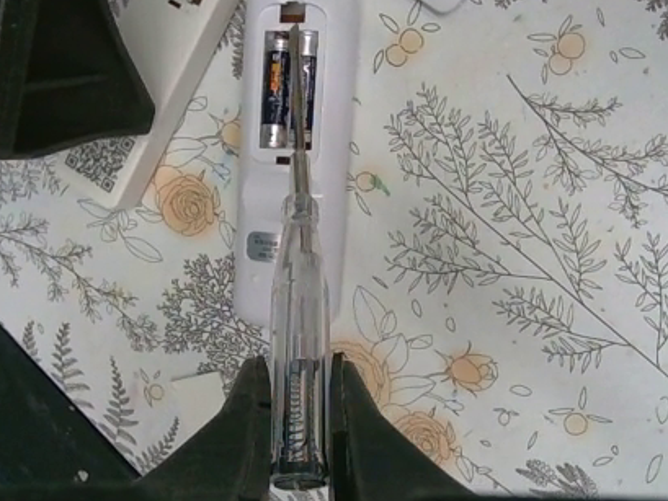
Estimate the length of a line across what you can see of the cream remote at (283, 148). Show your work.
Physical size: about 4.3 cm
Endpoints: (243, 146), (349, 152)
Size in the image = sqrt((349 - 243)^2 + (152 - 146)^2) = 106 px
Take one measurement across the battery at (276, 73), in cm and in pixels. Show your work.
Physical size: about 4.4 cm
Endpoints: (274, 148), (278, 32)
Size in the image = sqrt((278 - 274)^2 + (148 - 32)^2) = 116 px
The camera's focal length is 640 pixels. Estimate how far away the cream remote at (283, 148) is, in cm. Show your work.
Distance from the camera = focal length * physical size / size in the image = 640 * 4.3 / 106 = 26.0 cm
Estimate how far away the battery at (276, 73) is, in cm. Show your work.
Distance from the camera = focal length * physical size / size in the image = 640 * 4.4 / 116 = 24.3 cm
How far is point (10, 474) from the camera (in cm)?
33.6
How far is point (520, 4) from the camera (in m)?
0.245
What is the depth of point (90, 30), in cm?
21.0
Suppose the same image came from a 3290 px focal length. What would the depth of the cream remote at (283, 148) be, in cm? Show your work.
Distance from the camera = focal length * physical size / size in the image = 3290 * 4.3 / 106 = 133.5 cm
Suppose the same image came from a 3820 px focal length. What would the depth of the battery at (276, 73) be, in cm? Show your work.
Distance from the camera = focal length * physical size / size in the image = 3820 * 4.4 / 116 = 144.9 cm
